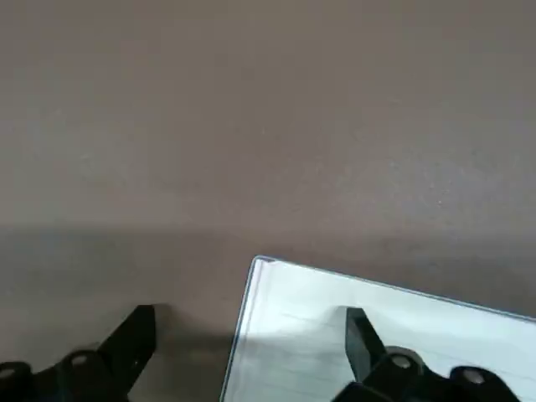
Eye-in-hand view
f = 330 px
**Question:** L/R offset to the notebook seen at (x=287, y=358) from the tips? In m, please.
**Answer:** right 0.017

